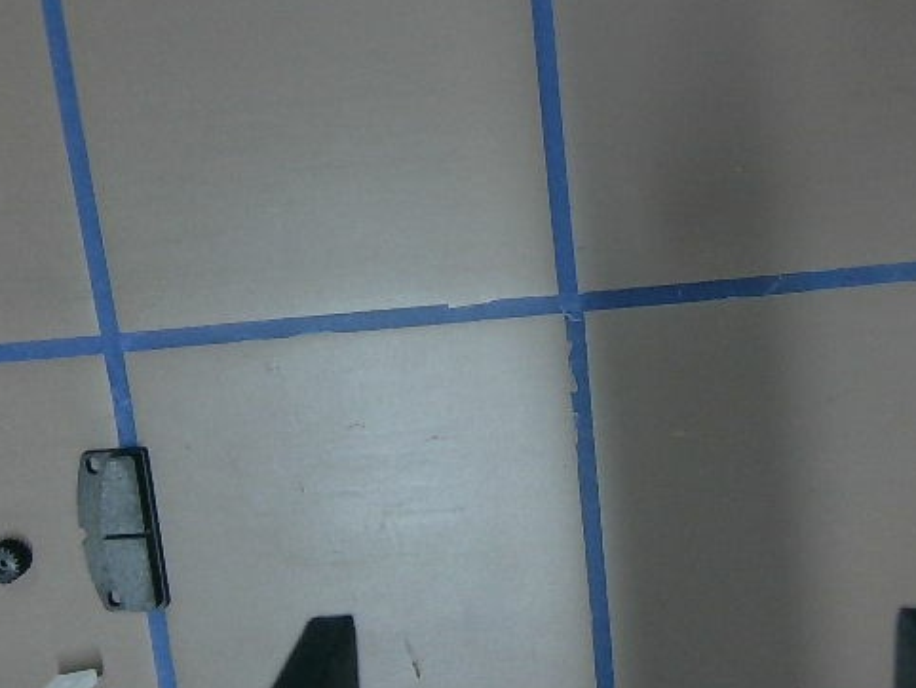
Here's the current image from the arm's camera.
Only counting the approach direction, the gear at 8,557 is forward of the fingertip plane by 294 mm.
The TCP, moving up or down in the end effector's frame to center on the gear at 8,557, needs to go 107 mm down.
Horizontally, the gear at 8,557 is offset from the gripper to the left.
